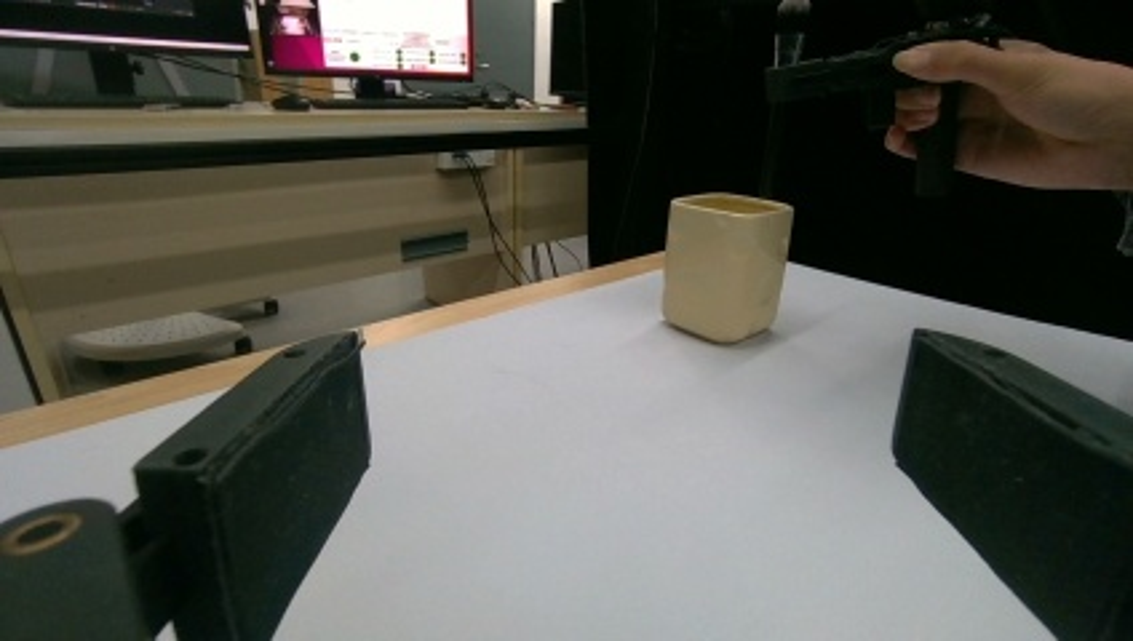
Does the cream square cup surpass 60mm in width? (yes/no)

Yes.

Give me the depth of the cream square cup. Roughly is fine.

438mm.

